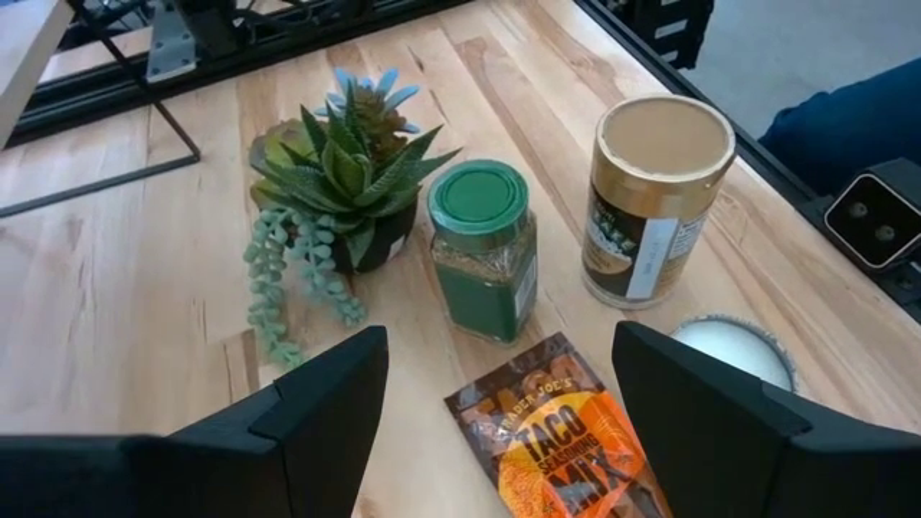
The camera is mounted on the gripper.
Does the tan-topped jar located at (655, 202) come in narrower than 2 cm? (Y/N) N
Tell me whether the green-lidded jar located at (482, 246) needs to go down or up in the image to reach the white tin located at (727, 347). down
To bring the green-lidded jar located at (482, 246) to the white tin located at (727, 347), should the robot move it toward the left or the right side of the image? right
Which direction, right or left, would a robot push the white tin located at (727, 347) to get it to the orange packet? left
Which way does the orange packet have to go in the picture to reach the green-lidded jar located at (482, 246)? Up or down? up
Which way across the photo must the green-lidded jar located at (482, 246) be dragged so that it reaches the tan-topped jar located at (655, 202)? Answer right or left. right
